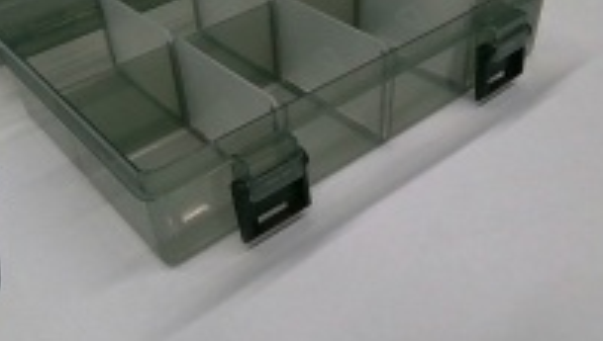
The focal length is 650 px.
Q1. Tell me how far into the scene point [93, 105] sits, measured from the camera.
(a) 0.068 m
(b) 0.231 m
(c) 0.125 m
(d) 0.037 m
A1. (b)

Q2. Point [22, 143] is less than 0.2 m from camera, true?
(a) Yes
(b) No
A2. (b)

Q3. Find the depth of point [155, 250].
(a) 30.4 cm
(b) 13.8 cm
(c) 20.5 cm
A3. (c)

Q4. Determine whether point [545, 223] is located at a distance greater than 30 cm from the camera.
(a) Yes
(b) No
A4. (b)

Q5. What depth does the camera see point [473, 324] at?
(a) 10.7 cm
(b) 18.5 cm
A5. (b)

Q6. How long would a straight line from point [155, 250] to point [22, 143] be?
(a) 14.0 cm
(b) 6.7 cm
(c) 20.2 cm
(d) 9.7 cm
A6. (d)

